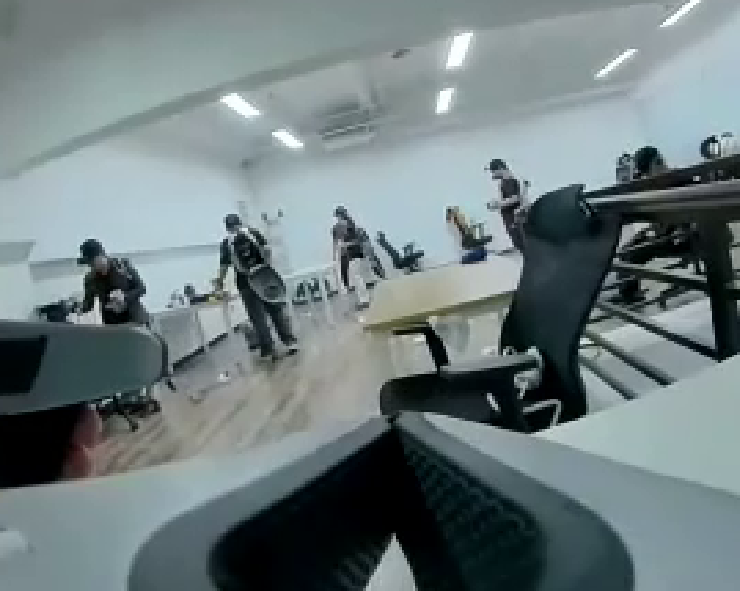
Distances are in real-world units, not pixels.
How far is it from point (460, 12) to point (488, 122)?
3.090 meters

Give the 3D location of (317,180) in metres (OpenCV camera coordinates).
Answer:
(-0.701, -1.495, 5.272)

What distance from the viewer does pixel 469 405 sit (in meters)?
1.180

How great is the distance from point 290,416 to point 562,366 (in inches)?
85.96

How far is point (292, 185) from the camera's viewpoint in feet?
17.445

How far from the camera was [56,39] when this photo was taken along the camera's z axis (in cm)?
223.6

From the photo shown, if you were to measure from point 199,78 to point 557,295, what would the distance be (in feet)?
7.590

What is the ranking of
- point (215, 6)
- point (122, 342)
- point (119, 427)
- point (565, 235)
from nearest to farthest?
point (122, 342) < point (565, 235) < point (215, 6) < point (119, 427)

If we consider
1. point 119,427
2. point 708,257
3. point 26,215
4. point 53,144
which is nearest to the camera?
point 708,257

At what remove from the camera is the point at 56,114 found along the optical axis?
2350mm

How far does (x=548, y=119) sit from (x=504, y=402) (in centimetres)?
502.4

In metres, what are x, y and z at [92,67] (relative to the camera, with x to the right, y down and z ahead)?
(-1.908, -1.440, 2.256)

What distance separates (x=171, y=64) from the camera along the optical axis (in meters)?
2.210

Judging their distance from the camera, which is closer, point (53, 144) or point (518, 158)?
point (53, 144)

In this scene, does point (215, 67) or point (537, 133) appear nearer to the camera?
point (215, 67)

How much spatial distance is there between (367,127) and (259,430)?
3782 mm

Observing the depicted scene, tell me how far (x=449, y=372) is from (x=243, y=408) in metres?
2.639

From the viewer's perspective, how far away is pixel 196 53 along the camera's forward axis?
2183mm

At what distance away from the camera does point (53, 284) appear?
320.4 cm

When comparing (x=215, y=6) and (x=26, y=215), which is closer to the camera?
(x=215, y=6)

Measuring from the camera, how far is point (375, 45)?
7.029 ft

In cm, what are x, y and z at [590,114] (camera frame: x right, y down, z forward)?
(297.4, -238.2, 476.7)

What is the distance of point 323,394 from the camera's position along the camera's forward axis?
318.6 cm
